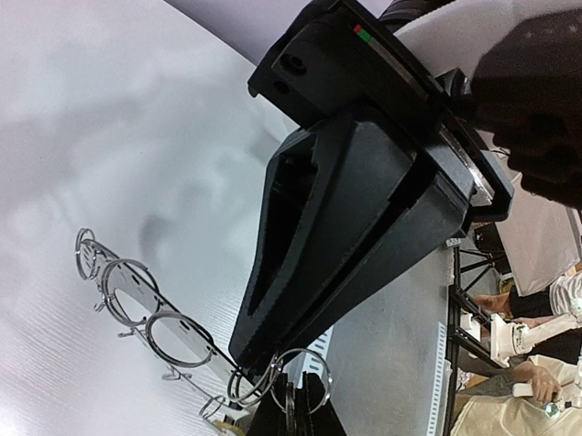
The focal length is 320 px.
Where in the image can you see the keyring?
(181, 340)

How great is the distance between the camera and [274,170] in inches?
4.50

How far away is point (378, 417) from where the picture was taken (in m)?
0.453

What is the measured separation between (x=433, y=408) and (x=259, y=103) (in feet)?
2.353

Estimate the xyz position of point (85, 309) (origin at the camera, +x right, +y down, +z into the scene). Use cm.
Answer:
(-21.4, 9.5, 27.1)

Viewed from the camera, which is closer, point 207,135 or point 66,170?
point 66,170

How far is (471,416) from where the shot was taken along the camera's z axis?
2.249 ft

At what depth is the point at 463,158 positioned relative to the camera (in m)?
0.093

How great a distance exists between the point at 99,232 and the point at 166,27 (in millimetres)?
396

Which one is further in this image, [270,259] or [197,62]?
[197,62]

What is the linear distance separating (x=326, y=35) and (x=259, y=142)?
44.9cm

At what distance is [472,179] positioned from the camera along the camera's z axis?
0.091 m

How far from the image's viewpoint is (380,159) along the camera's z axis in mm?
76

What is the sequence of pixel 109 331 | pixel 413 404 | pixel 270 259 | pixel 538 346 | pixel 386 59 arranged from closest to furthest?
pixel 386 59 → pixel 270 259 → pixel 109 331 → pixel 413 404 → pixel 538 346

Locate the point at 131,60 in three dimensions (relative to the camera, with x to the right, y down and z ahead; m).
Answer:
(-0.246, -0.244, 0.403)

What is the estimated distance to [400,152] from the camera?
0.252 feet

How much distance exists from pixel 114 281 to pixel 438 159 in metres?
0.322

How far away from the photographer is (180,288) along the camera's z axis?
34.6cm
